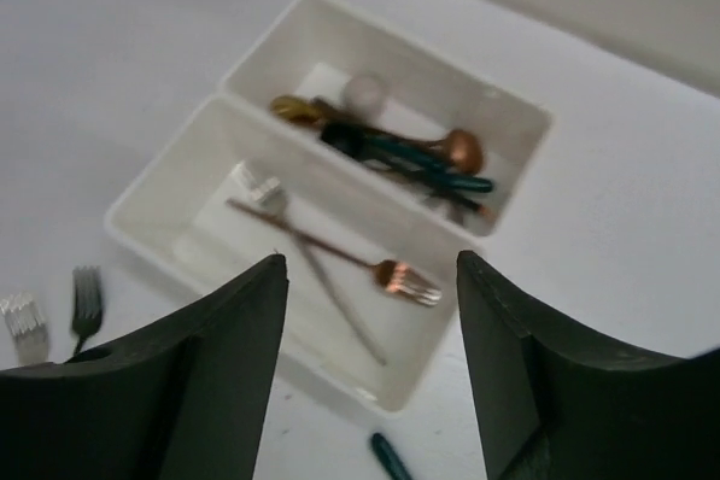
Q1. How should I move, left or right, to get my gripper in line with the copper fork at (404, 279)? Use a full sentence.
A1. Relative to my fingers, the copper fork at (404, 279) is on my right.

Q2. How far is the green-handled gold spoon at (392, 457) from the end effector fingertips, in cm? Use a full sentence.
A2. Distance from the claw tips to the green-handled gold spoon at (392, 457) is estimated at 29.5 cm.

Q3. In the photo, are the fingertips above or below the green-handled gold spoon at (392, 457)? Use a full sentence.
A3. In the photo, the fingertips are above the green-handled gold spoon at (392, 457).

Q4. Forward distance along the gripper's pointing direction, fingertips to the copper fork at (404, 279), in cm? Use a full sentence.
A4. Ignoring sideways offset, the copper fork at (404, 279) is ahead of the fingertips along the gripper's pointing direction by 14.1 cm.

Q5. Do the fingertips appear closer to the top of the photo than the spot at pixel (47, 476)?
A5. Yes.

